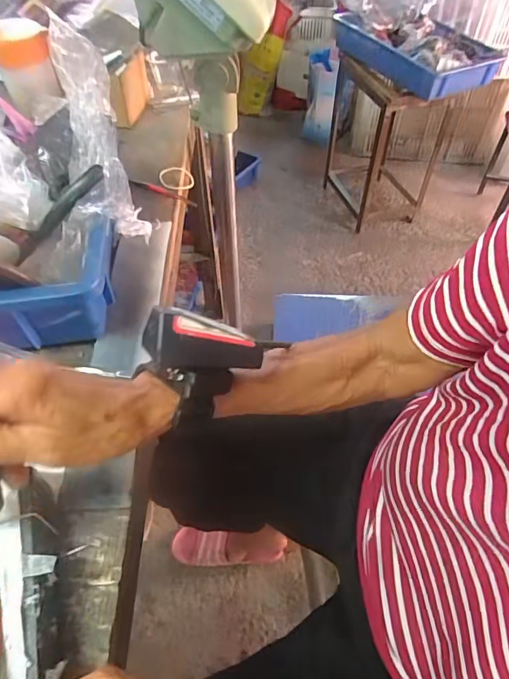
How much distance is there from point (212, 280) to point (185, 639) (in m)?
0.82

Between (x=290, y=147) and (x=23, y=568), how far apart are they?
1.78m

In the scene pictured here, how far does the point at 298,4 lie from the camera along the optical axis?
1.96m

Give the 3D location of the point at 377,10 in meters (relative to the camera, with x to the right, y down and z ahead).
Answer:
(0.362, -0.950, 1.292)

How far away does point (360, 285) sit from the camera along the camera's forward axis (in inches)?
54.90

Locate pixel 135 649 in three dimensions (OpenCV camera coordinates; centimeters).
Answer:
(-20.5, 54.3, 78.3)

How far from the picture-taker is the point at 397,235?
152.6 centimetres

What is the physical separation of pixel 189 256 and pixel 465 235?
3.183ft

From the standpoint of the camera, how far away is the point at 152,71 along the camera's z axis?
75.4cm

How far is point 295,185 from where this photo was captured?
1.75 m

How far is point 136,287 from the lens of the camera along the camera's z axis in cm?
47.1

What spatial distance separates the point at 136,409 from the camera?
25.9 cm

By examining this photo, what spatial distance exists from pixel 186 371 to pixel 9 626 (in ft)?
0.55

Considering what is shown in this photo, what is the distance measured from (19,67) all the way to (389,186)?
1387 mm

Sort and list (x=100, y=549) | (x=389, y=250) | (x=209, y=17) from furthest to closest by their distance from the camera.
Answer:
(x=389, y=250)
(x=209, y=17)
(x=100, y=549)

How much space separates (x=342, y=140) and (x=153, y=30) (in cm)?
149.1

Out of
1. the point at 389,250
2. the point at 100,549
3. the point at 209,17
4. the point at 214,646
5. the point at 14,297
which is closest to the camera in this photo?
the point at 100,549

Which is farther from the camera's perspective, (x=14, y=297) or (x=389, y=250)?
(x=389, y=250)

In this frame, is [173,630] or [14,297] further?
[173,630]

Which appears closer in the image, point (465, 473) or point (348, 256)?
point (465, 473)

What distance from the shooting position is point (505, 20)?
4.259ft

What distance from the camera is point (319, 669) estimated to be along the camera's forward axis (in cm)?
35.5

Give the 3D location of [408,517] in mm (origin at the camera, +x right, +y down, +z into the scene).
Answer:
(109, 125, 302)
